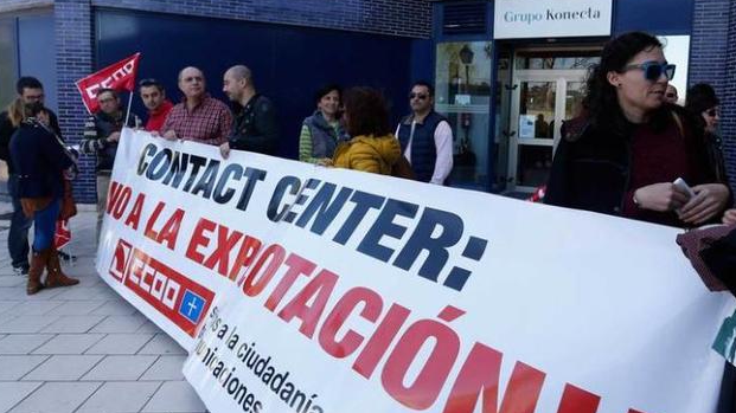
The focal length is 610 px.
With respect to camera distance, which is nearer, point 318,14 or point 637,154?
point 637,154

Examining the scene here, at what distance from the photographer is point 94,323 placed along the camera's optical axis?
487 cm

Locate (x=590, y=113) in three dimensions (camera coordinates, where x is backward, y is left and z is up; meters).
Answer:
(-2.36, -0.89, 0.38)

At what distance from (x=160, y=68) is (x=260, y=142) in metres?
5.88

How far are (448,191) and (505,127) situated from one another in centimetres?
936

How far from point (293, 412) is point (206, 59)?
8.91 metres

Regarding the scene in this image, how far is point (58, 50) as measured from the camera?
9.80 metres

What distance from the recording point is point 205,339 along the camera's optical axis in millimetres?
3371

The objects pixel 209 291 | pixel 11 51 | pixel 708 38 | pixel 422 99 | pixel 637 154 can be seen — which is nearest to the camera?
pixel 637 154

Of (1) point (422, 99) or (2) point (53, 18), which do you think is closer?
(1) point (422, 99)

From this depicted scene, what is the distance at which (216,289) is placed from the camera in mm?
3792

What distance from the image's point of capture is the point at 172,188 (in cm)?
473

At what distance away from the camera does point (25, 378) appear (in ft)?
12.9

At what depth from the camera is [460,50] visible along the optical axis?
11.5 m

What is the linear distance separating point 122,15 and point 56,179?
5022mm

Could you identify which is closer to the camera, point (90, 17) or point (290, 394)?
point (290, 394)

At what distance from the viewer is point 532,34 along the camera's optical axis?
10.5m

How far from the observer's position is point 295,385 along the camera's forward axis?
8.39ft

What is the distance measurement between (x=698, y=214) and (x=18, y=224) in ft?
20.8

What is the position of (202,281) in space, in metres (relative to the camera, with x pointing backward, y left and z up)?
(-3.97, 1.03, -0.47)

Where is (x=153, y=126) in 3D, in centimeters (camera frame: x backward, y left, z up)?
(-628, 212, 81)

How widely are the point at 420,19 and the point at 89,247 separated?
7365 mm

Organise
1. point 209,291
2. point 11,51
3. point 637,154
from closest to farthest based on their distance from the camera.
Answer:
1. point 637,154
2. point 209,291
3. point 11,51
